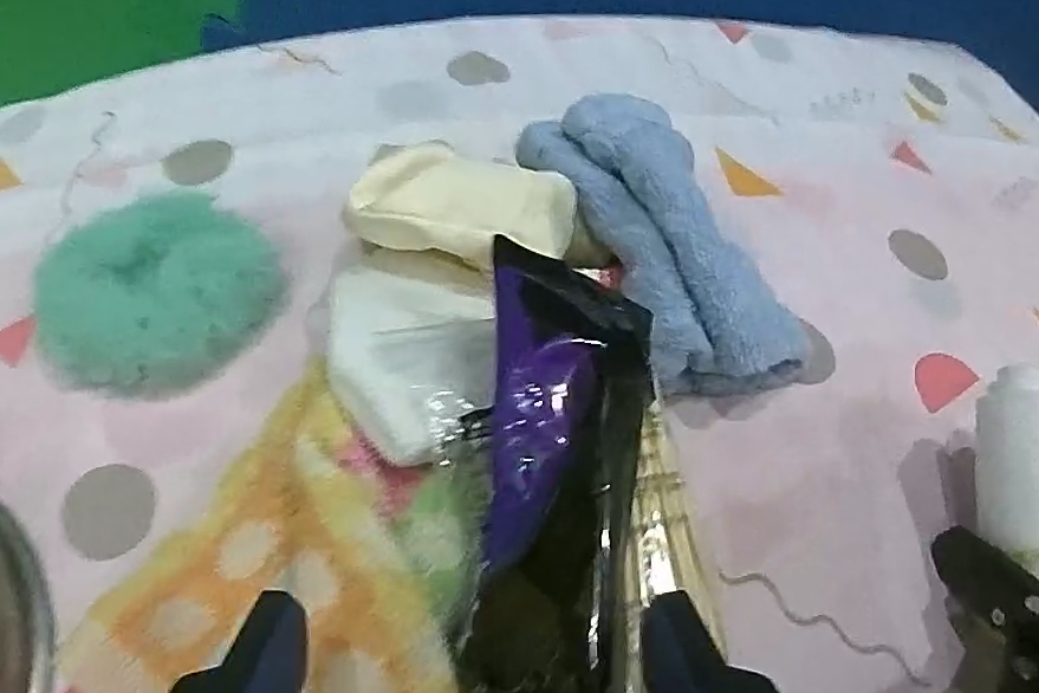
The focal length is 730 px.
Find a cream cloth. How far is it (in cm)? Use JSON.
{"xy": [460, 202], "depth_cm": 19.3}
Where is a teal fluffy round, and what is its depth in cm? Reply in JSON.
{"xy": [158, 291], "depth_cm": 20.7}
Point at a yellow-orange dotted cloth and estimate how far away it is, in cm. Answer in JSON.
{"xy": [345, 632], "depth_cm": 14.6}
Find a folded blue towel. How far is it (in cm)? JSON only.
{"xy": [661, 244], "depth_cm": 21.1}
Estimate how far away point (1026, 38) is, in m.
0.43
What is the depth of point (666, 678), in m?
0.10
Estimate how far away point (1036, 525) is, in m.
0.17
